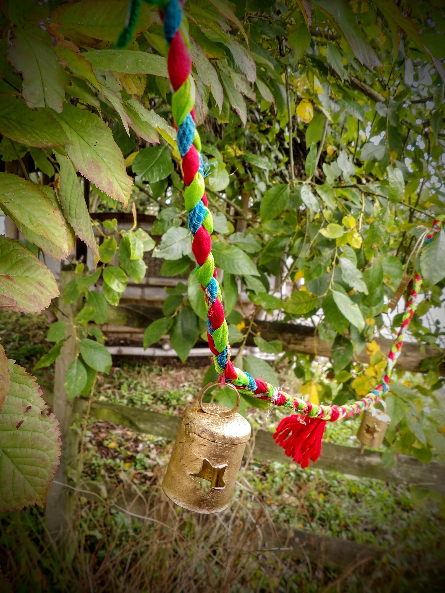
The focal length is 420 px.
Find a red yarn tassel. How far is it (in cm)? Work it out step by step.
Pixel: (301, 438)
Opposite edges: (282, 419), (318, 456)
Apparent size = sqrt((318 - 282)^2 + (456 - 419)^2) = 52 px
Real size: about 5.2 cm
Depth = focal length * real size / apparent size = 420 * 5.2 / 52 = 42.0 cm
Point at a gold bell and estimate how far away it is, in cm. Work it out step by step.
Pixel: (207, 455)
Opposite edges: (192, 510), (227, 383)
Apparent size = sqrt((227 - 192)^2 + (510 - 383)^2) = 132 px
Real size: about 10.9 cm
Depth = focal length * real size / apparent size = 420 * 10.9 / 132 = 34.7 cm
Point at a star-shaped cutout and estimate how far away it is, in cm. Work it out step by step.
Pixel: (210, 477)
Opposite edges: (190, 475), (222, 477)
Apparent size = sqrt((222 - 190)^2 + (477 - 475)^2) = 32 px
Real size: about 2.7 cm
Depth = focal length * real size / apparent size = 420 * 2.7 / 32 = 35.4 cm
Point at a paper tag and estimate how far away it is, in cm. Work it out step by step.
Pixel: (400, 291)
Opposite edges: (390, 308), (409, 276)
Apparent size = sqrt((409 - 390)^2 + (308 - 276)^2) = 37 px
Real size: about 5.1 cm
Depth = focal length * real size / apparent size = 420 * 5.1 / 37 = 57.9 cm
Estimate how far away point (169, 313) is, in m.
0.64
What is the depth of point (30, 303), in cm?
26.8
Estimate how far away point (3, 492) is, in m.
0.27
